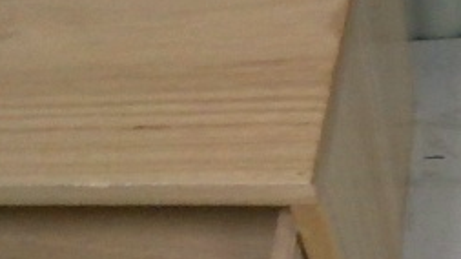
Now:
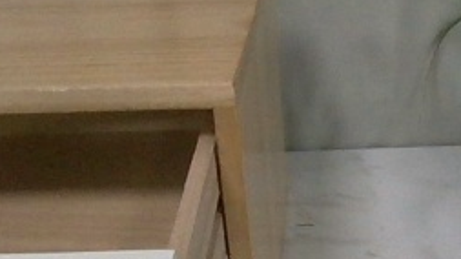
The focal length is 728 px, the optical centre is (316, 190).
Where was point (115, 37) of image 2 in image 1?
[173, 56]
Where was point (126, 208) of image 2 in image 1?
[210, 253]
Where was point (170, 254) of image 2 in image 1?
out of view
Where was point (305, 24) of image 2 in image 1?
out of view
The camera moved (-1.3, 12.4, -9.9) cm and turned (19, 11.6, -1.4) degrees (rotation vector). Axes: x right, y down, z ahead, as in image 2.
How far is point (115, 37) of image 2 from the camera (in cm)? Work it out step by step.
Match in image 1: (173, 56)
Lens distortion: small
Corrected for the turn = (173, 56) rotated by (-19, -11.6, 1.4) degrees = (12, 294)
Parallax in y = 294 - 37 = 257 px
Pixels from centre = 294 - 190 = 104 px
Depth = (focal length * move down - pixels from centre * move ahead) / parallax = (728 * 12.4 - 104 * (-9.9)) / 257 = (9027.2 - (-1029.6)) / 257 = 10056.8 / 257 = 39.1 cm
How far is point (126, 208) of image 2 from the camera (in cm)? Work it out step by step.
Match in image 1: (210, 253)
Lens distortion: small
Corrected for the turn = (210, 253) rotated by (-19, -11.6, 1.4) degrees = (29, 520)
Parallax in y = 520 - 208 = 312 px
Pixels from centre = 520 - 190 = 330 px
Depth = (focal length * move down - pixels from centre * move ahead) / parallax = (728 * 12.4 - 330 * (-9.9)) / 312 = (9027.2 - (-3267)) / 312 = 12294.2 / 312 = 39.4 cm
